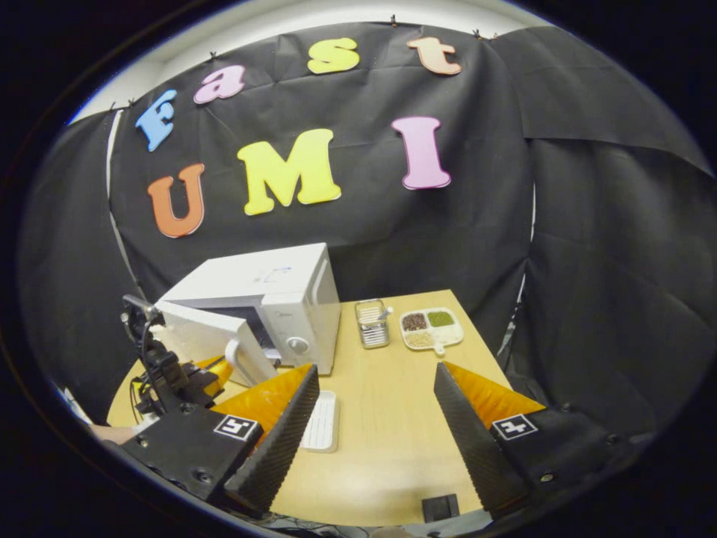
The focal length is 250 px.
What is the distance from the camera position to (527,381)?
2.912 feet

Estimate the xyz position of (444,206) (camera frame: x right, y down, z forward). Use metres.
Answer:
(0.295, -0.248, 0.769)

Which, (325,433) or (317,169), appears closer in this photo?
(325,433)

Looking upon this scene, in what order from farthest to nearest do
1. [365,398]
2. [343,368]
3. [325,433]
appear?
[343,368] → [365,398] → [325,433]

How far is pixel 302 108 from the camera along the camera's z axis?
64.2 cm

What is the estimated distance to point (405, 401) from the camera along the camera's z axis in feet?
1.36

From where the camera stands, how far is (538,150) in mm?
560

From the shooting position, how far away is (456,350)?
53.2 centimetres

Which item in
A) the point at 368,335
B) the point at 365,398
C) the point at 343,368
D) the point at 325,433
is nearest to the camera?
the point at 325,433

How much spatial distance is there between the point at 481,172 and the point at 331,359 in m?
0.82

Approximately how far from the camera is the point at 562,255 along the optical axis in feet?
2.02

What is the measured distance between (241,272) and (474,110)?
955mm

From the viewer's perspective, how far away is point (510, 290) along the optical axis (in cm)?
91.7

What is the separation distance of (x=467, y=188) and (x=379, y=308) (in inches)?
21.96

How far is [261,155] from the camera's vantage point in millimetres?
715

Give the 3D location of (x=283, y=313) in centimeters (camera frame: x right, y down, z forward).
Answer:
(-13.7, 9.1, 41.3)

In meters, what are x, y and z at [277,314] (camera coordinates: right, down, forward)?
(-0.149, 0.093, 0.413)

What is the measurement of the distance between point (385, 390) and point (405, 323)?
24.7 cm

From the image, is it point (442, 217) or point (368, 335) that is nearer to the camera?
point (368, 335)

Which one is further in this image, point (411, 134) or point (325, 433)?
point (411, 134)

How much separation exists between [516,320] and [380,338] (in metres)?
0.84

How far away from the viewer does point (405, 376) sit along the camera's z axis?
19.06 inches

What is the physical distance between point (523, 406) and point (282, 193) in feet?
2.86
